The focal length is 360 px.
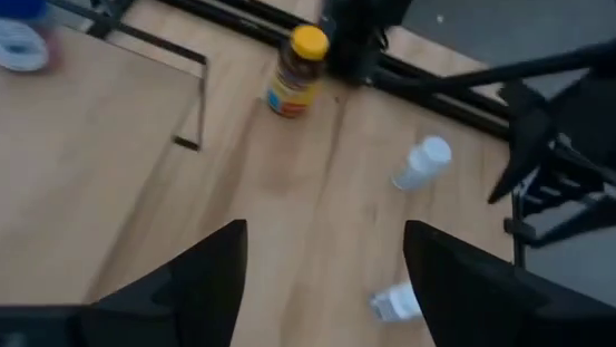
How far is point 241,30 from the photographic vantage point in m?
0.63

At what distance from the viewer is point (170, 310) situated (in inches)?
2.21

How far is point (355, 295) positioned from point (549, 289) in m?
0.44

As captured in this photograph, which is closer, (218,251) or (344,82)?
(218,251)

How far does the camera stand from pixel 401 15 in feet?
1.74

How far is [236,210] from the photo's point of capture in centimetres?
48.7

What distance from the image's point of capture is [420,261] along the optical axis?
0.313 ft

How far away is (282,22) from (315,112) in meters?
0.19

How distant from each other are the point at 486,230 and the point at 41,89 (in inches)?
24.76

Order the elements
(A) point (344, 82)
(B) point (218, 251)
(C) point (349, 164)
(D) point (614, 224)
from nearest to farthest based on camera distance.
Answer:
(B) point (218, 251), (D) point (614, 224), (C) point (349, 164), (A) point (344, 82)

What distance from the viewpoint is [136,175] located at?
320 millimetres

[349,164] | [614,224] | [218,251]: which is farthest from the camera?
[349,164]

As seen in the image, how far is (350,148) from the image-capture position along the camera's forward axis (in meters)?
0.59

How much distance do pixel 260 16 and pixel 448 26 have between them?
202.0 centimetres

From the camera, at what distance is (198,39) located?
1.955ft

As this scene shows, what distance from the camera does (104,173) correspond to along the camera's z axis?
0.31 meters

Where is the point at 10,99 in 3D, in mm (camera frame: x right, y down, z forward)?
(-270, -67, 317)

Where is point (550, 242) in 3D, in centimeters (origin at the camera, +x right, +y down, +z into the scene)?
(20.6, 5.9, 31.0)

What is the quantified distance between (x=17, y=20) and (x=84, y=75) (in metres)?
0.07

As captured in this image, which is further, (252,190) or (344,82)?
(344,82)

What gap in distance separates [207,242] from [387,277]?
46.3 centimetres

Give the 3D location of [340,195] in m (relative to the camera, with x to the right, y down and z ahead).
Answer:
(0.048, 0.034, 0.545)

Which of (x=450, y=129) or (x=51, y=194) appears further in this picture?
(x=450, y=129)
